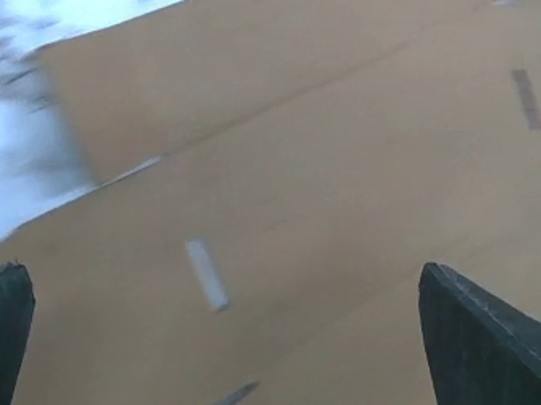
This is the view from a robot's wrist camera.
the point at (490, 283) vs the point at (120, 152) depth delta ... 82 mm.
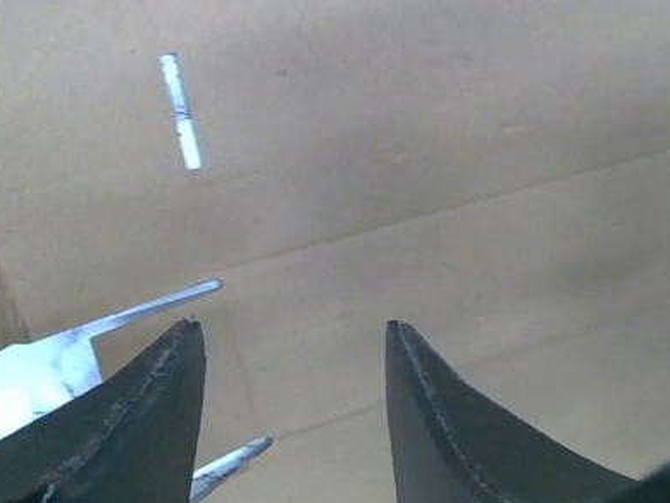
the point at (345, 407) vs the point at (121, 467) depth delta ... 134 mm.
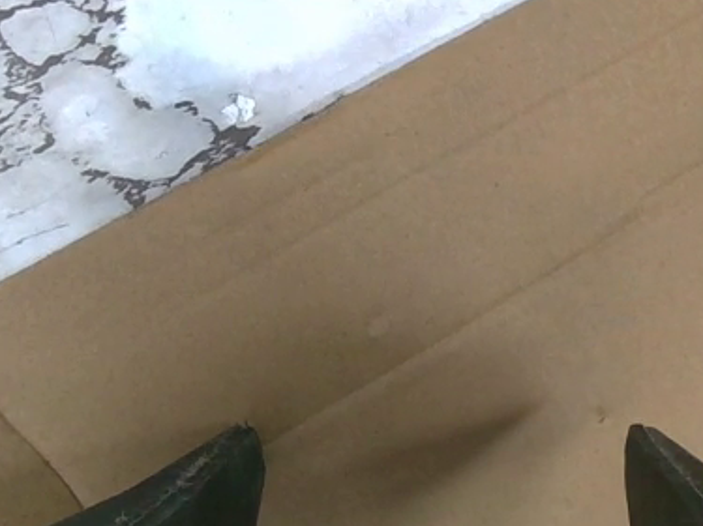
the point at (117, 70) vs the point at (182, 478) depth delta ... 23 mm.
